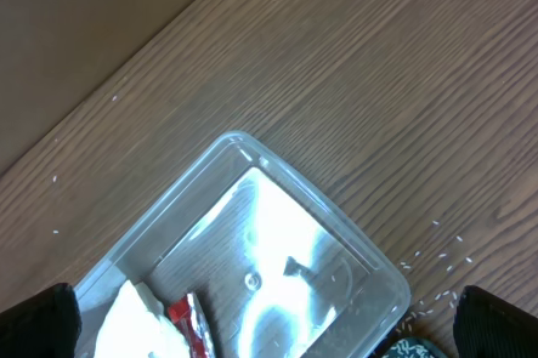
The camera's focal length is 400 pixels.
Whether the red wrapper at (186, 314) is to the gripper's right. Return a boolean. false
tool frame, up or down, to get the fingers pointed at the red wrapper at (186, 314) down
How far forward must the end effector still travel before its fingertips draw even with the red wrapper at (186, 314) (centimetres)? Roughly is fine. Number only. 19
